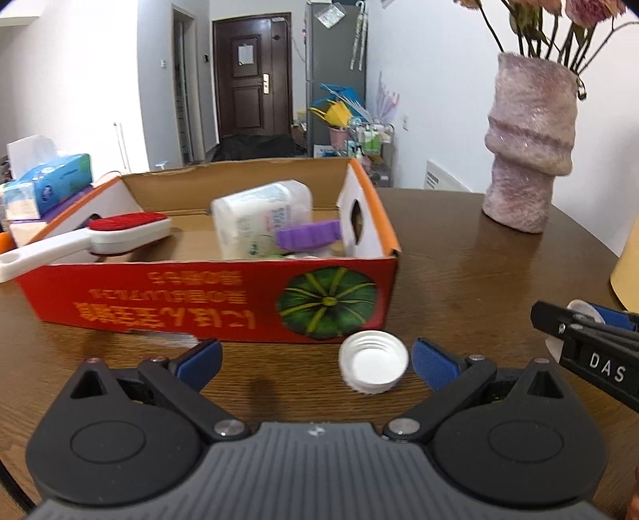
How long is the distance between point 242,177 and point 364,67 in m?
2.672

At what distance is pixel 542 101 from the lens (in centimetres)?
24.1

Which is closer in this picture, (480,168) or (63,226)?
(63,226)

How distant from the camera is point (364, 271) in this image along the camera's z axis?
163 mm

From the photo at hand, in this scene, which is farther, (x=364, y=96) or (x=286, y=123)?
(x=286, y=123)

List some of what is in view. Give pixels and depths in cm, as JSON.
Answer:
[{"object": "purple clip", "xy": [310, 238], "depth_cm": 23.6}, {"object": "white bottle cap", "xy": [373, 368], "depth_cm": 16.5}]

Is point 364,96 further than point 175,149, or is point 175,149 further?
point 175,149

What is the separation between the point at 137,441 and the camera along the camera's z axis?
1.86 inches

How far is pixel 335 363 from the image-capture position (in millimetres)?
187

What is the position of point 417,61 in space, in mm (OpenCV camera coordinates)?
(514, -1069, 1227)

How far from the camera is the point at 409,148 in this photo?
4.970ft

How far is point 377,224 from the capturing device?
200mm

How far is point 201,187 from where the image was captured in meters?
0.360

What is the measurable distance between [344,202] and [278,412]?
0.256 m

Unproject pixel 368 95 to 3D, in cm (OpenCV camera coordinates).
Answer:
(44.3, -153.3, 234.0)

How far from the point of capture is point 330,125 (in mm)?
2464

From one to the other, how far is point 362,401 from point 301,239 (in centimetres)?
13.1

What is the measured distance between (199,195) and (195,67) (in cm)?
381.7
